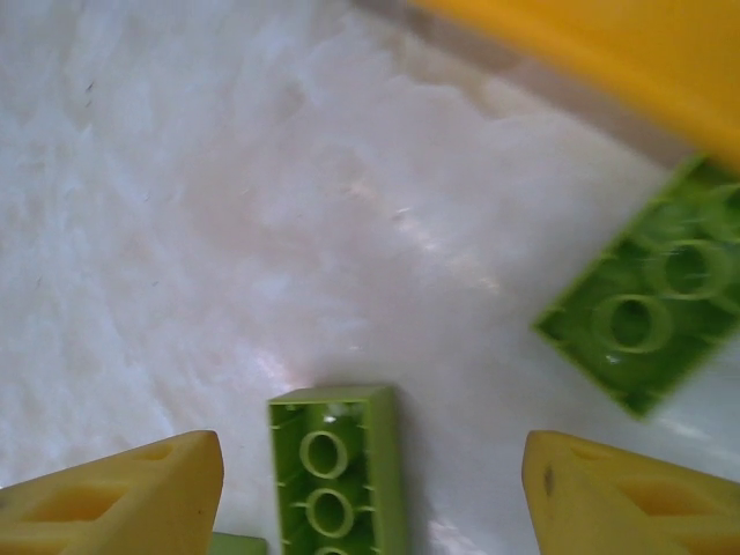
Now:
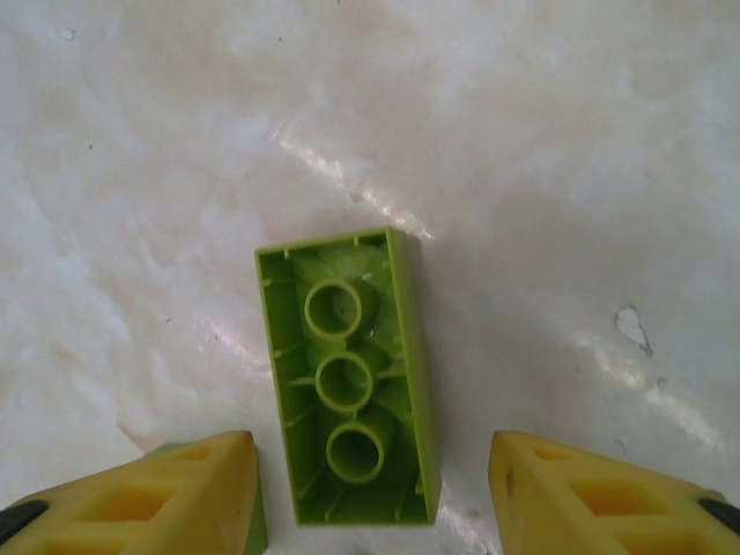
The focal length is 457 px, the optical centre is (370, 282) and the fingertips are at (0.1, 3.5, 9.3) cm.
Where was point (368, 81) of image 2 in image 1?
[366, 256]
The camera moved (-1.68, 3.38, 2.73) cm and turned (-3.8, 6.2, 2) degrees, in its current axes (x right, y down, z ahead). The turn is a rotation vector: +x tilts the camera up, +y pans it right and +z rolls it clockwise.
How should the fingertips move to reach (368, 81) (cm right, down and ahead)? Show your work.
Same point in image 1: (366, 256)
Lens distortion: small
With the camera's turn undone = (366, 256) rotated by (3.8, -6.2, -2) degrees = (315, 226)
Disparity in y = 226 - 81 = 145 px
Pixels from centre = 226 - 282 = -56 px
Depth = (focal length * move down - pixels from centre * move ahead) / disparity = (457 * 3.38 - (-56) * 2.73) / 145 = (1544.66 - (-152.88)) / 145 = 1697.54 / 145 = 11.7 cm
Right of the camera = (x - centre x) * depth / focal length = (368 - 370) * 11.7 / 457 = -0.1 cm
Down from the camera = (y - centre y) * depth / focal length = (81 - 282) * 11.7 / 457 = -5.1 cm
Offset = (right, down, depth) - fingertips = (-0.1, -5.1, 11.7) - (0.1, 3.5, 9.3) = (-0.2, -8.6, 2.4) cm
If I closed now, would that point be between the fingertips? no
